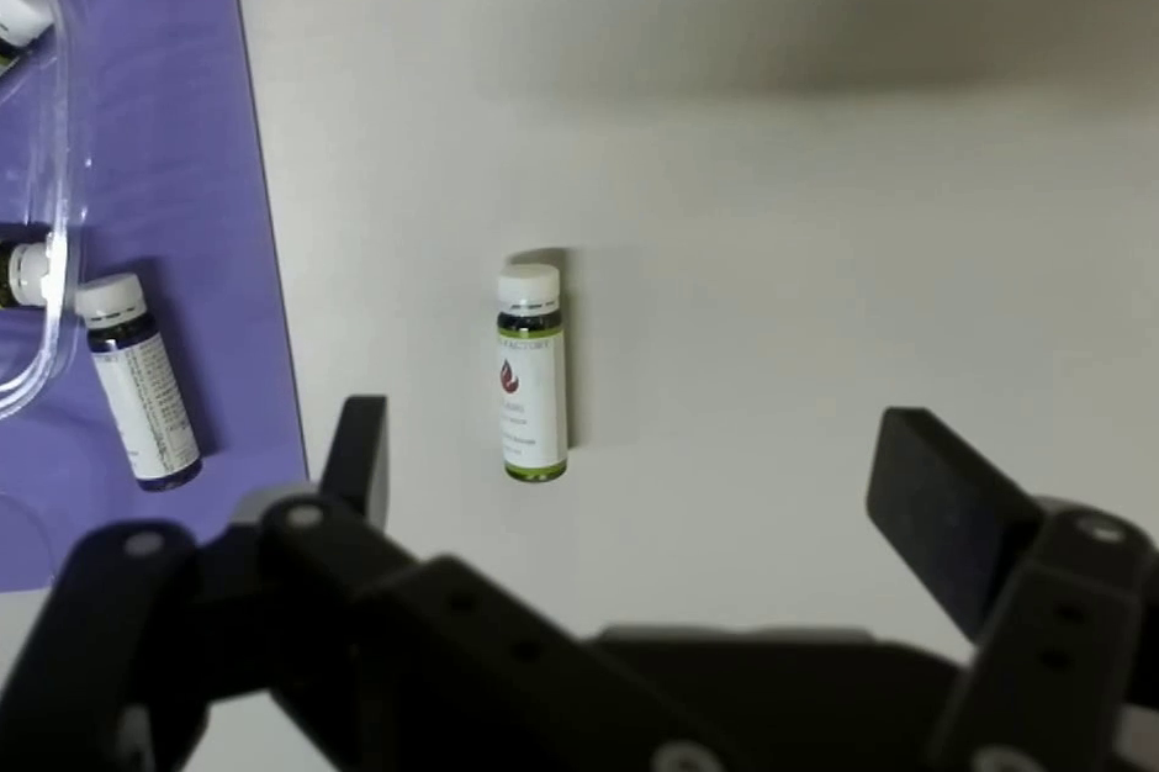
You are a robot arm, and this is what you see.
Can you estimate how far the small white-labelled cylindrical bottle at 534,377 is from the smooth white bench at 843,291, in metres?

About 0.120 m.

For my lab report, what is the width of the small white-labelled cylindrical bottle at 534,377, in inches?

Maybe 1.0 in.

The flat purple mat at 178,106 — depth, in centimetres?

31.0 cm or so.

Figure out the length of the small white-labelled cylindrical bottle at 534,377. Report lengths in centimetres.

Estimated 8.1 cm.

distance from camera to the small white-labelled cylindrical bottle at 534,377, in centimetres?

Estimated at 31.9 cm.

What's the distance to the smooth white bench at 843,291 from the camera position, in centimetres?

33.4 cm, roughly.

